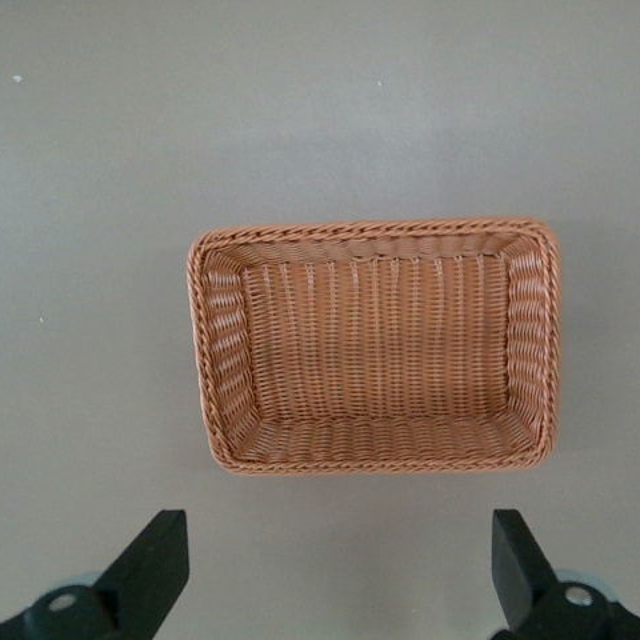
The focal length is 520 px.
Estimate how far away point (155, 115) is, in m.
0.52
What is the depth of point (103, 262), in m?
0.54
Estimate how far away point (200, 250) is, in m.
0.47
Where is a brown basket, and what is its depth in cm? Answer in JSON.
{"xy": [362, 346], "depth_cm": 54.5}
